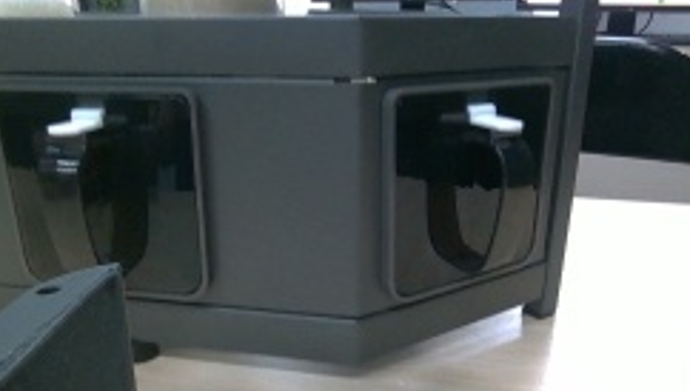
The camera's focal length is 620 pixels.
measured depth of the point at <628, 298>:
299mm.
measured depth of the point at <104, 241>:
209mm.
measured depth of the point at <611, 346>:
247mm.
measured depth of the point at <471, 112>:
209mm.
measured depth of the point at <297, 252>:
204mm.
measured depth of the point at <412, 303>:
218mm.
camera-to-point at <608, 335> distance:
259mm.
